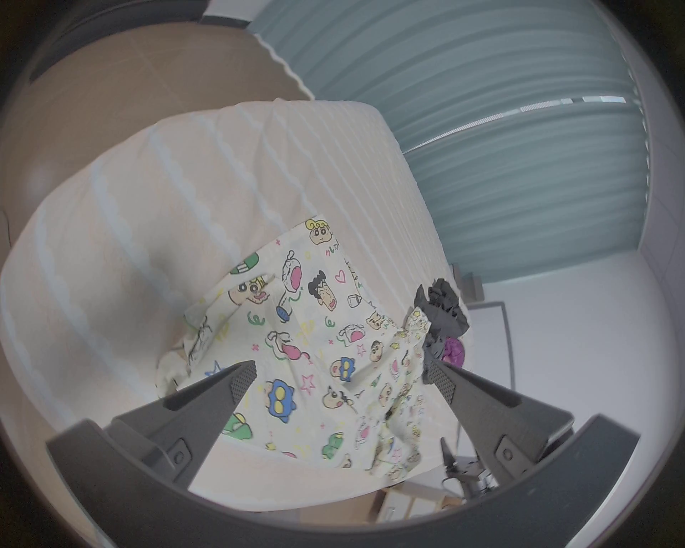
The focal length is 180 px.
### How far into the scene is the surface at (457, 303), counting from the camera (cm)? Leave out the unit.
69.7

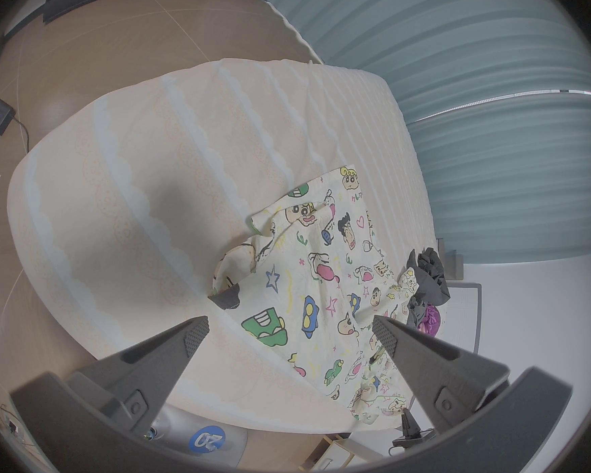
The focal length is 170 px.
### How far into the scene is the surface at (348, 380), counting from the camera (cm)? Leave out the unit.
25.5

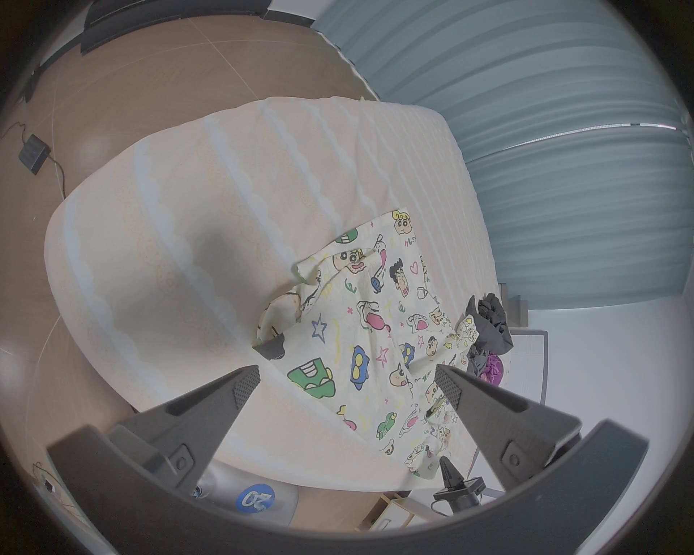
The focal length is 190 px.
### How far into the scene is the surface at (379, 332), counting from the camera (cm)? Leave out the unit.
21.3

